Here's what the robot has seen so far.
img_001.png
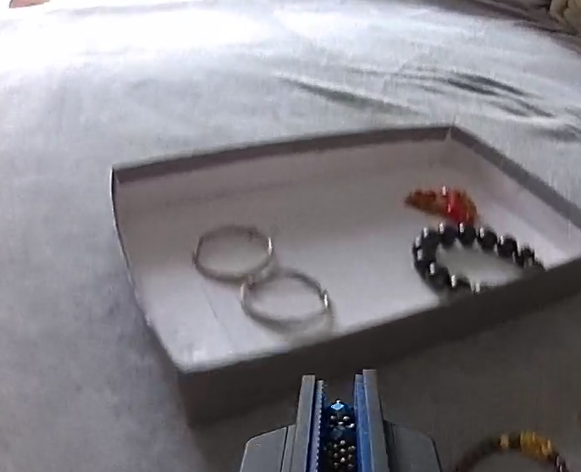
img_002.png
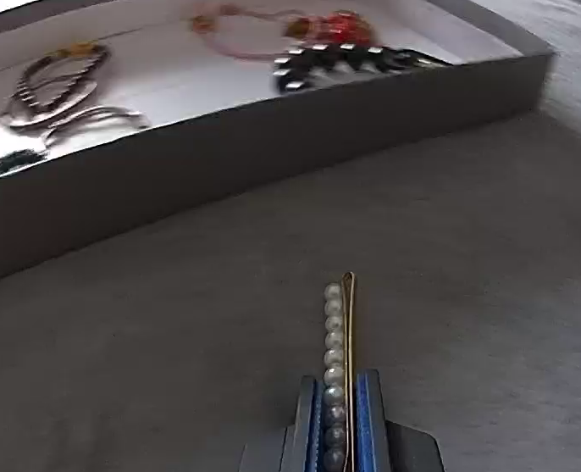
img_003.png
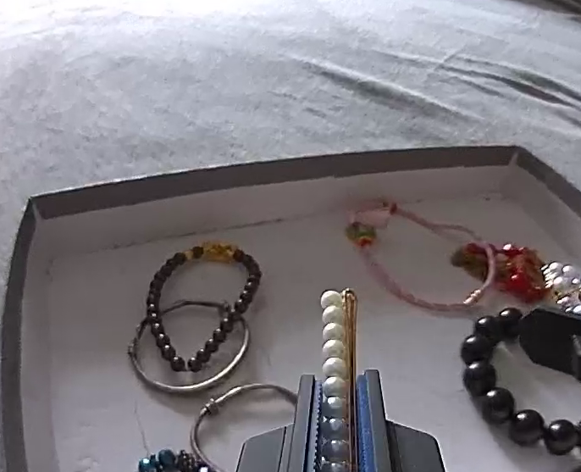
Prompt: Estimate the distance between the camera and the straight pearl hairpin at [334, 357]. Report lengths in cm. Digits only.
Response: 12.6

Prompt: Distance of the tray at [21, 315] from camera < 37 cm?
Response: Yes.

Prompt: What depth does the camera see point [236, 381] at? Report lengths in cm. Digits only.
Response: 19.4

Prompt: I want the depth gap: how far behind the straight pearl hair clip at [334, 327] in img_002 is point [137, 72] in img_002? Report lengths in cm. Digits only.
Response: 11.8

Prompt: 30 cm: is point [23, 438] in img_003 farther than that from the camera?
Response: No.

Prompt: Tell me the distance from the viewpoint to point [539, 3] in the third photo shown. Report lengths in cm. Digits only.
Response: 91.6

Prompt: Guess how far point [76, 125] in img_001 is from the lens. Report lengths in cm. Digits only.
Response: 46.8

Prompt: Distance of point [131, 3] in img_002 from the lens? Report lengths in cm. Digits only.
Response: 29.1

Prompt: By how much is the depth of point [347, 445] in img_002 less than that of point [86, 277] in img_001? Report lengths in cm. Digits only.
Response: 18.3

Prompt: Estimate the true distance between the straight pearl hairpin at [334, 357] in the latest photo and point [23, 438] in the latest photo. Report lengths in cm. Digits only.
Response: 10.1

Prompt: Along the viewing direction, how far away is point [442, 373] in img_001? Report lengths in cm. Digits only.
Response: 24.8

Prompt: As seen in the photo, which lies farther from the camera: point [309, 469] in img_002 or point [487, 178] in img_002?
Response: point [487, 178] in img_002

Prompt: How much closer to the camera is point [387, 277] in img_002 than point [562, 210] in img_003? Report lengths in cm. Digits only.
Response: 12.9

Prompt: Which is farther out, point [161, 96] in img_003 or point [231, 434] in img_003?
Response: point [161, 96] in img_003

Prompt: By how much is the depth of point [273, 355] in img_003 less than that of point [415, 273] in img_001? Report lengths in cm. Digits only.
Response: 10.8

